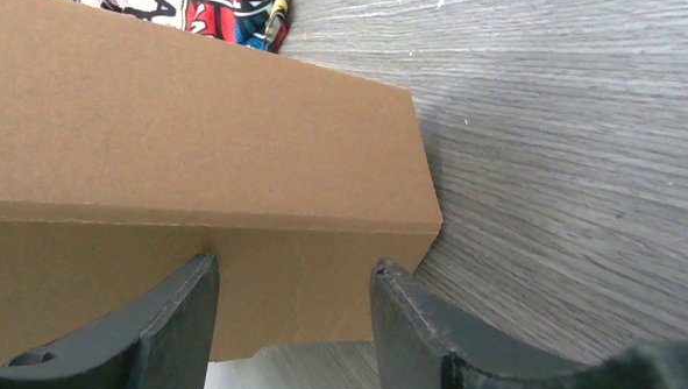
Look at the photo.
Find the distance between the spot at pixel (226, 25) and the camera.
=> 53.0 cm
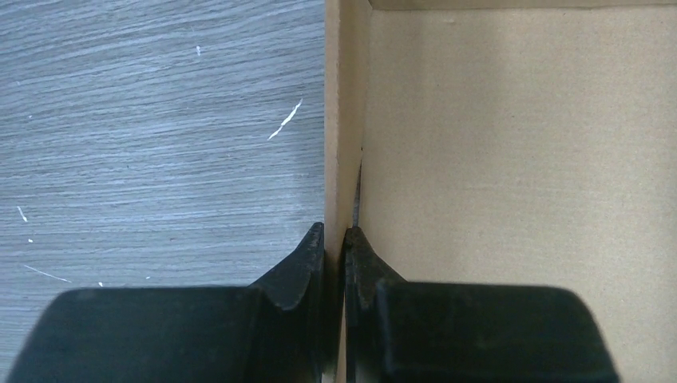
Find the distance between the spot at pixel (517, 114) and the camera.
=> 14.0 cm
